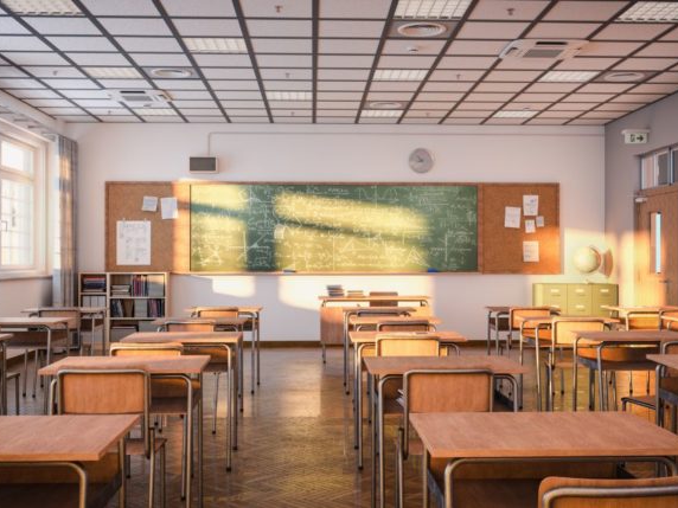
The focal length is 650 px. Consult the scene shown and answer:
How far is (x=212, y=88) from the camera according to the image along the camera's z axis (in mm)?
7783

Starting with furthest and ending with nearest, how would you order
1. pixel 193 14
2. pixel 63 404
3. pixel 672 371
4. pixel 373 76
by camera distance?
pixel 373 76 → pixel 193 14 → pixel 672 371 → pixel 63 404

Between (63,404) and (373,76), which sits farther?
(373,76)

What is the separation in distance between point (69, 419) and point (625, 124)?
912cm

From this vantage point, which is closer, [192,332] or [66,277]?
[192,332]

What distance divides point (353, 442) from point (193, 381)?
1374mm

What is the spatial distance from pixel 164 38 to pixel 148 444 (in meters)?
4.23

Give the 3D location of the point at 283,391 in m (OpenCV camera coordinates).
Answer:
(-0.54, 1.36, 6.42)

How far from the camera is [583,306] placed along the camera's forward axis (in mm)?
9602

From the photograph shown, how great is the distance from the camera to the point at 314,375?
24.0ft

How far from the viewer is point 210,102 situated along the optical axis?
8480mm

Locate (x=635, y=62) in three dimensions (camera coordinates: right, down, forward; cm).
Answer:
(310, -200, 675)

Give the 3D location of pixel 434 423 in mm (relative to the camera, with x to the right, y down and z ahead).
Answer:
(310, 551, 2109)

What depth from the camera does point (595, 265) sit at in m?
9.92

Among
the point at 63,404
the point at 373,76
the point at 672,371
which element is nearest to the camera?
the point at 63,404

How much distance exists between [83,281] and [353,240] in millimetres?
4010

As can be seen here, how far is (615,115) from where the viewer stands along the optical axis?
9.38 metres

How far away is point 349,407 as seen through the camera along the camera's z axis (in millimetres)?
5652

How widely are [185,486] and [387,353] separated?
1.42 m

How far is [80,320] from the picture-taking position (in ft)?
22.1

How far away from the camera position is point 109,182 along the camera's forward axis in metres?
9.78

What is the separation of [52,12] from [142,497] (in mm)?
3990

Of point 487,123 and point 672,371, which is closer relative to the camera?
point 672,371
